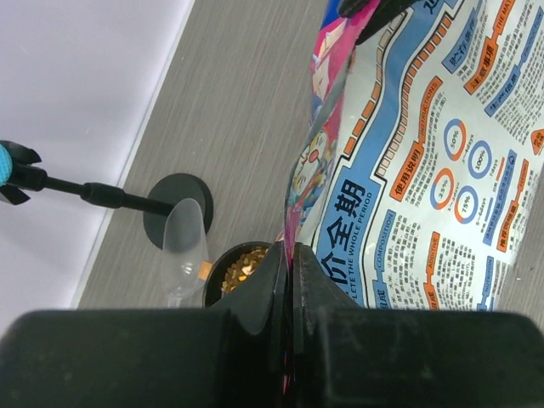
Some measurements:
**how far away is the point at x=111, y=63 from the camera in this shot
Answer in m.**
0.536 m.

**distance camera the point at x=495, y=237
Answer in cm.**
23.8 cm.

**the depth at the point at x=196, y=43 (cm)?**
57.0 cm.

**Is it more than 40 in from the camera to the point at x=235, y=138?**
No.

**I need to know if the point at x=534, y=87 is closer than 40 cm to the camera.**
Yes.

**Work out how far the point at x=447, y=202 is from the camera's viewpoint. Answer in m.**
0.209 m.

